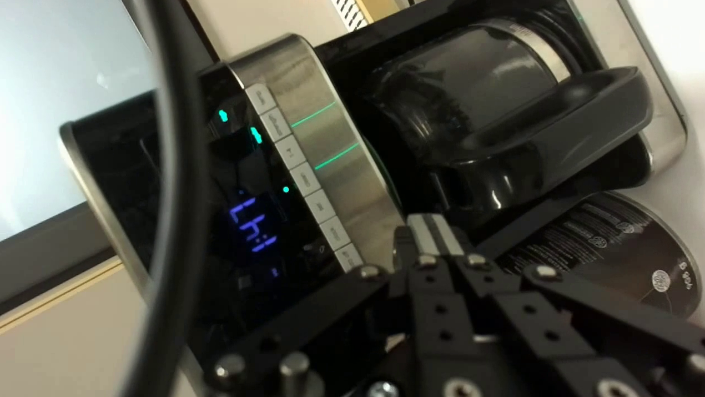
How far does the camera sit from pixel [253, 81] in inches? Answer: 8.5
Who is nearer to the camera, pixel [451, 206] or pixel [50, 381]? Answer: pixel [451, 206]
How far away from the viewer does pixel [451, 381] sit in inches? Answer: 2.9
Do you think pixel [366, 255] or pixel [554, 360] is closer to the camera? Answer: pixel [554, 360]
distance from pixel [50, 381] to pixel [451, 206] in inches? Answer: 17.4
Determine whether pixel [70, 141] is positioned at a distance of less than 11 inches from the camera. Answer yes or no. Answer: yes
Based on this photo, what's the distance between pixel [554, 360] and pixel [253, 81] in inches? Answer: 7.5
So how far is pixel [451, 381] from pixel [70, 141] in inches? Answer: 8.0
